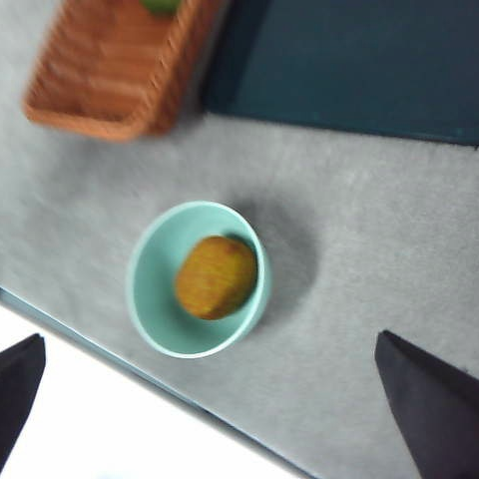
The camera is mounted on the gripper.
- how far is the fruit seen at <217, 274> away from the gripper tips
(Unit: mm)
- 221 mm.
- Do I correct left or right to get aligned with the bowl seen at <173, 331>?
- Left.
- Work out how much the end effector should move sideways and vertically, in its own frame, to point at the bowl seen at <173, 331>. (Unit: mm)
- Left 31 mm, down 130 mm.
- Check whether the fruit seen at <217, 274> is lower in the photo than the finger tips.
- No.
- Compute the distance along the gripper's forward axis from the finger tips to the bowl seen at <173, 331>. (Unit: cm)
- 20.7 cm.
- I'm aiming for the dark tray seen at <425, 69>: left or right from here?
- Right.
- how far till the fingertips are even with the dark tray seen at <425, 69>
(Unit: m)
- 0.259 m.
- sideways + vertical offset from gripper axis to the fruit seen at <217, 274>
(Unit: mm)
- Right 4 mm, down 79 mm.
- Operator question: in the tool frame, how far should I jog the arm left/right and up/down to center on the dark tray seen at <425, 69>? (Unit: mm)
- Right 161 mm, up 68 mm.
